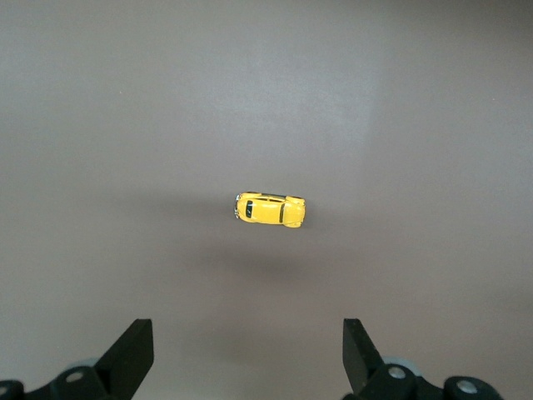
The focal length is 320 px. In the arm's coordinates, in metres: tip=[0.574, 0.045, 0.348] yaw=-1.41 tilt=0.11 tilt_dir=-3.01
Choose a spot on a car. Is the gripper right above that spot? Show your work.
Car: pixel (254, 206)
Where the gripper would land: (262, 202)
Offset right in the picture ≈ -0.013 m
Offset up in the picture ≈ -0.005 m
Picture right, in the arm's axes = (cos(yaw), sin(yaw)) = (cos(-1.41), sin(-1.41)) = (0.160, -0.987)
Picture up, in the arm's axes = (-sin(yaw), cos(yaw)) = (0.987, 0.160)
Move = offset right × picture right + offset up × picture up = -0.013 × (0.160, -0.987) + (-0.005) × (0.987, 0.160) = (-0.007, 0.012) m
New position = tip + move = (0.574, 0.045) + (-0.007, 0.012) = (0.567, 0.057) m
Length of the move = √((-0.007)² + 0.012²) = 0.014 m
Lined up (within 0.02 m)? 0.014 < 0.02, so yes
